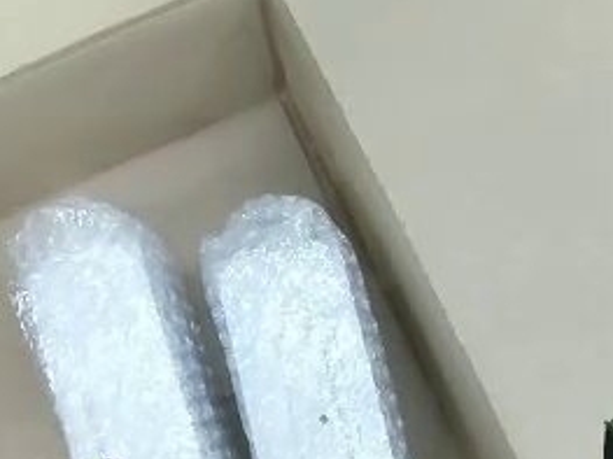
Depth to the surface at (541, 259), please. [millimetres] Around 270mm.
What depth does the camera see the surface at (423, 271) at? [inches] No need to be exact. It's 11in away.
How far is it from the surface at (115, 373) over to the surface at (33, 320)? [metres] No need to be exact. It's about 0.04m.
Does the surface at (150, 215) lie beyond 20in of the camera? no
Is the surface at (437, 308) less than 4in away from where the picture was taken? no
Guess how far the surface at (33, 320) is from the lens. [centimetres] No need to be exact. Approximately 30cm.
